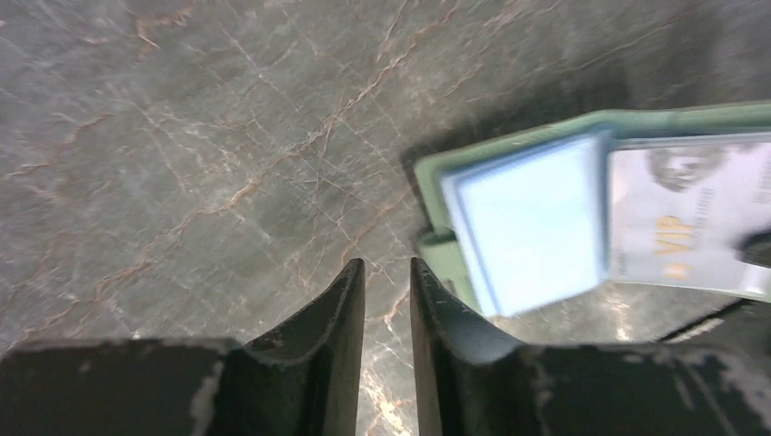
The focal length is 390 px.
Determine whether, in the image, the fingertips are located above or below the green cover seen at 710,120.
below
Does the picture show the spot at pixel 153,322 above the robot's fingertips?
no
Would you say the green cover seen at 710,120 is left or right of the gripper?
right
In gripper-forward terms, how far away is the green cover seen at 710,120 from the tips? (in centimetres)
3.5 centimetres
